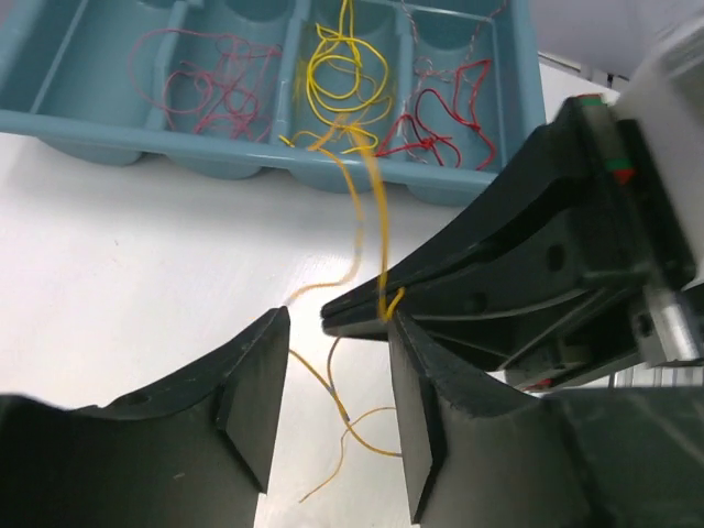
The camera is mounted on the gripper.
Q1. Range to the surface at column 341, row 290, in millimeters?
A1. Around 428 mm

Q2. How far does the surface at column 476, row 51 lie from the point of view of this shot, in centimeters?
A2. Around 54 cm

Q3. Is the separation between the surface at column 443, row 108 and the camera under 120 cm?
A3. Yes

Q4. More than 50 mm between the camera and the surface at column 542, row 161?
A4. Yes

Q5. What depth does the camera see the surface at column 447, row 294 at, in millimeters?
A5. Around 150 mm

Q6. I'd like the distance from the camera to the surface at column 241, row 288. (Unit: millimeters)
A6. Around 418 mm

